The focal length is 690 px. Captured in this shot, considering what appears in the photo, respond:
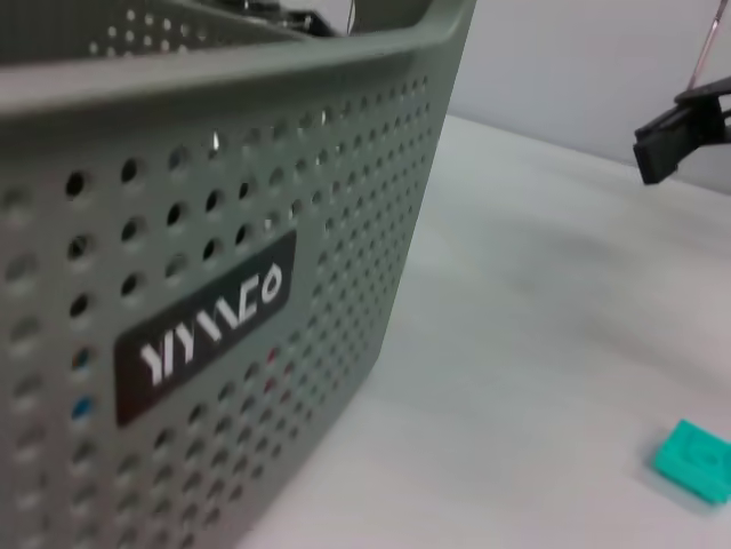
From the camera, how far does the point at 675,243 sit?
551mm

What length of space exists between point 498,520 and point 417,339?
0.387 ft

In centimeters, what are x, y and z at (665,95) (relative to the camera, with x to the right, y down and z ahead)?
(31.5, -18.9, 72.2)

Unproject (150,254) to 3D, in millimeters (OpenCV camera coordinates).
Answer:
(-35, -4, 117)

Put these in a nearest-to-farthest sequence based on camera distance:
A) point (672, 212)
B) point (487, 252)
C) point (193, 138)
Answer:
point (193, 138)
point (487, 252)
point (672, 212)

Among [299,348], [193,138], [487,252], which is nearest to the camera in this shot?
[193,138]

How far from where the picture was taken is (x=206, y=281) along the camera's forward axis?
134 mm

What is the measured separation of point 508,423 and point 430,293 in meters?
0.114

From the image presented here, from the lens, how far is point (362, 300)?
236 millimetres

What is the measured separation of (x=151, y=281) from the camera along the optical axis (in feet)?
0.393

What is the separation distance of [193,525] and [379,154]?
0.109 metres

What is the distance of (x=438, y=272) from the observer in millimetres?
426

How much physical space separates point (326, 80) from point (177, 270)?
0.176ft

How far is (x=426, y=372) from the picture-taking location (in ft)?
1.077

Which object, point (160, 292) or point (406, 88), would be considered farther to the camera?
point (406, 88)

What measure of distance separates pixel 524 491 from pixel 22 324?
216 mm

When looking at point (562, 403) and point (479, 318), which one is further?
point (479, 318)

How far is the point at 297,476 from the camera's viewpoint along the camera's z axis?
0.252m

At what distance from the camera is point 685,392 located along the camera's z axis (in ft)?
1.162

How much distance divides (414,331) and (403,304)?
0.088ft

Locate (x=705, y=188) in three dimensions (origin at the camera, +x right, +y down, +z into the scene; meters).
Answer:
(0.360, -0.094, 0.728)

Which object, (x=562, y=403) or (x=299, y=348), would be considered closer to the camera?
(x=299, y=348)

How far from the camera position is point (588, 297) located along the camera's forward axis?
0.433 m
